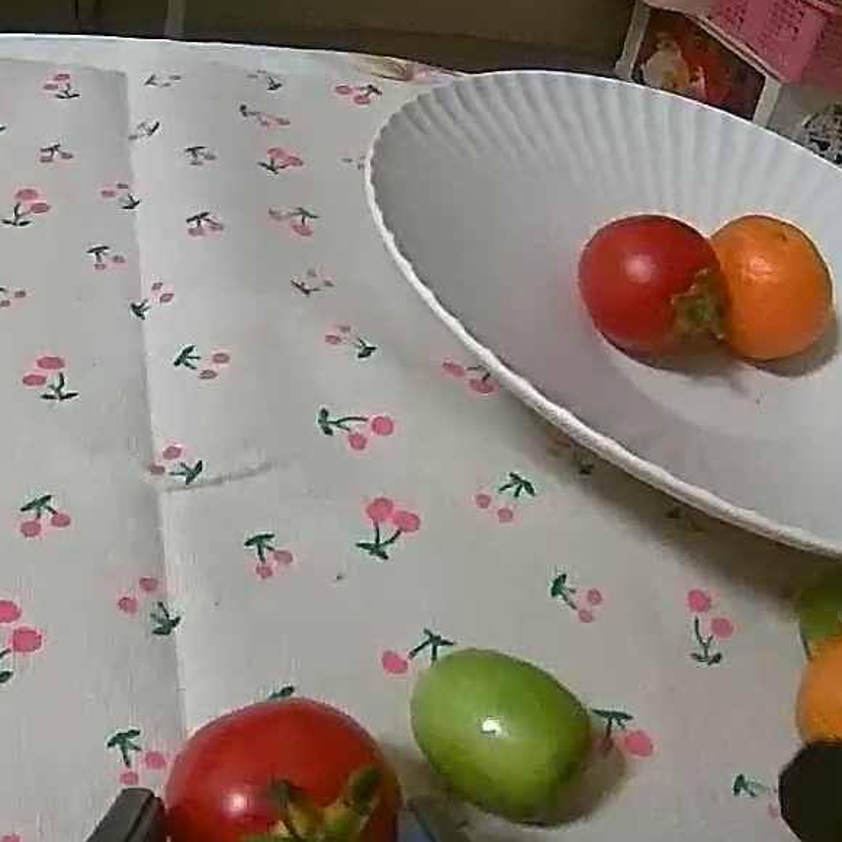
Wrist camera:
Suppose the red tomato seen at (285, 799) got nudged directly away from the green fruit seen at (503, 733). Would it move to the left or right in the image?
left
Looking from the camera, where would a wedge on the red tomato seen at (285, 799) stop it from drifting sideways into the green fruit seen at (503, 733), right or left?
right
